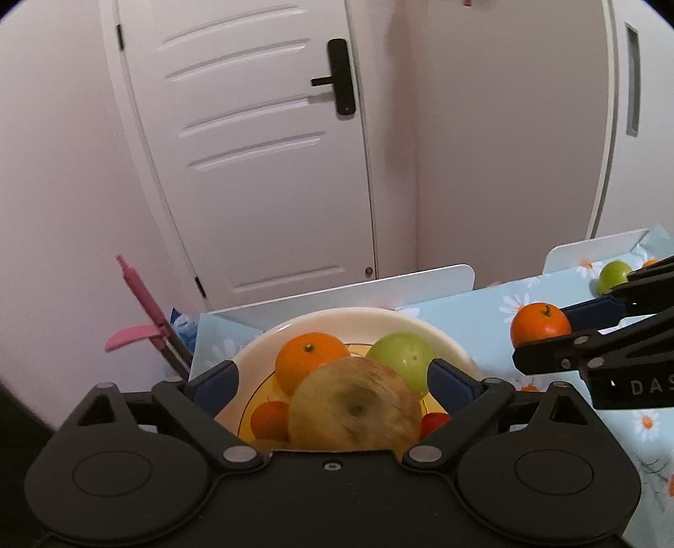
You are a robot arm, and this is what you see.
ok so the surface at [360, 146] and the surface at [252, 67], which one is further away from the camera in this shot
surface at [360, 146]

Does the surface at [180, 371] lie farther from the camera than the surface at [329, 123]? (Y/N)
N

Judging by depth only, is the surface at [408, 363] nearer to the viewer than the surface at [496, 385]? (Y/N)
N

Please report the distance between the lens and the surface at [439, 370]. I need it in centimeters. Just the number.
12.3

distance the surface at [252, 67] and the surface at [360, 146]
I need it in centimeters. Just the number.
46.5

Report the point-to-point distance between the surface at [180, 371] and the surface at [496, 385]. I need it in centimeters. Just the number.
48.8

